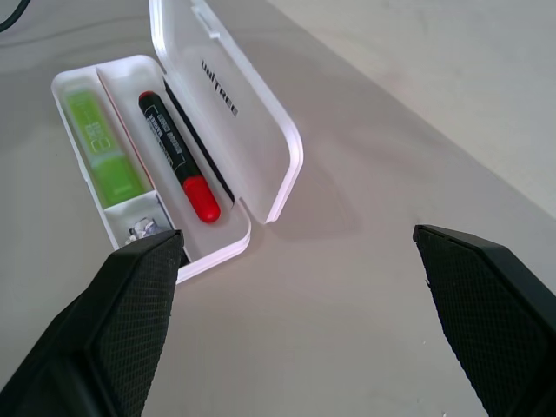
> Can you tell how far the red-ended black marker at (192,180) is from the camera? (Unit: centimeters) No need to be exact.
It's about 24 centimeters away.
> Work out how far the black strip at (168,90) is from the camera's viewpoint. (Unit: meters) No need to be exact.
Maybe 0.29 meters.
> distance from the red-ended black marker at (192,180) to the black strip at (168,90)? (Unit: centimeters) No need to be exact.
Somewhere around 10 centimeters.
